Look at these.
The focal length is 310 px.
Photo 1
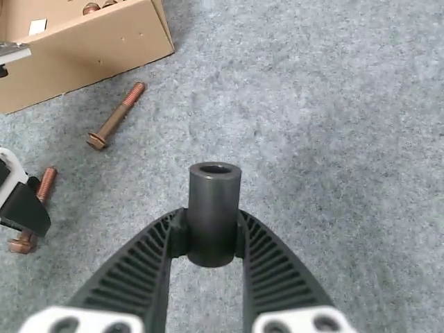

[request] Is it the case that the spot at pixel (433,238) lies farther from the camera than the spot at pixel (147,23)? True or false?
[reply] false
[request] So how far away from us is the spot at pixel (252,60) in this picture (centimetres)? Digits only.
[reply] 29.8
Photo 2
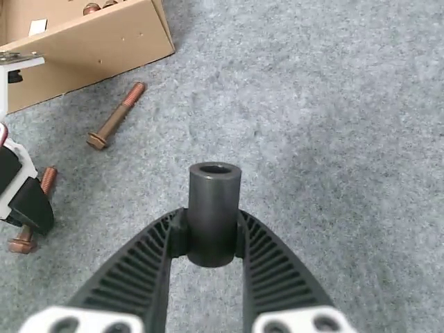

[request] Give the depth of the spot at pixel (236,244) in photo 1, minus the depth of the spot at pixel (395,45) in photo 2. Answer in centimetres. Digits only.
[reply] -16.5
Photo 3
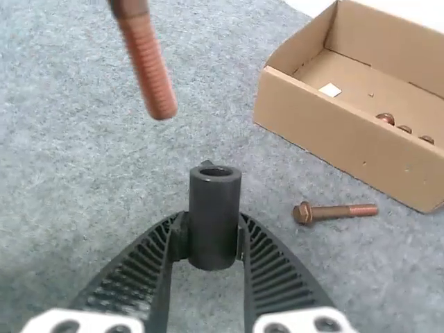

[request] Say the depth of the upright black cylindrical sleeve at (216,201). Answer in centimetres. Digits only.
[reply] 11.5
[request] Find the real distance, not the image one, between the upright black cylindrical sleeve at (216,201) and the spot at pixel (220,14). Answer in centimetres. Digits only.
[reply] 41.6
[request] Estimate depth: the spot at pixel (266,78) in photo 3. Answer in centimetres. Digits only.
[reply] 28.3
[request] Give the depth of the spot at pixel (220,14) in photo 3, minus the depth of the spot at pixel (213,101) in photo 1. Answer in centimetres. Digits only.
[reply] 17.1
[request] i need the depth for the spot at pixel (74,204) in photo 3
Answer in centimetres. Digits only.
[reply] 25.9
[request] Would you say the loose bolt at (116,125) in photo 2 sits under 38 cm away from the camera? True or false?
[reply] true
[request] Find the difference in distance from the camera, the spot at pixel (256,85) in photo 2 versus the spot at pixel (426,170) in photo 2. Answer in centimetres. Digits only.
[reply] 4.7
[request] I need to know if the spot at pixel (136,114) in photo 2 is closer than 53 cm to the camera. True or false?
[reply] true
